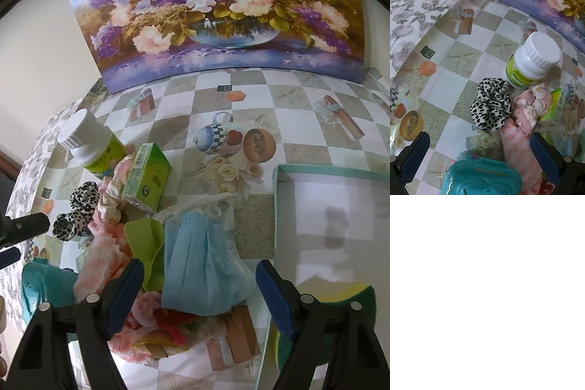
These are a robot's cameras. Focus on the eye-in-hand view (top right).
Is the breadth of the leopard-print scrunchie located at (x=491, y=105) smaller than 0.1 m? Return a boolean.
True
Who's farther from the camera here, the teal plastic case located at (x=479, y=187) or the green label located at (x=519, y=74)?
green label
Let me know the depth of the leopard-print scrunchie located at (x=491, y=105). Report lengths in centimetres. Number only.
17.6
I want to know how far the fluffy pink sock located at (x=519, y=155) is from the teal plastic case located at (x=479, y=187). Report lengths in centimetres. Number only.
7.9
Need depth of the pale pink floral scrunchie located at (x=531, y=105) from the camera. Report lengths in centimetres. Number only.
18.2
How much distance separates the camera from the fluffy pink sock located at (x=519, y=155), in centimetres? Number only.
15.1
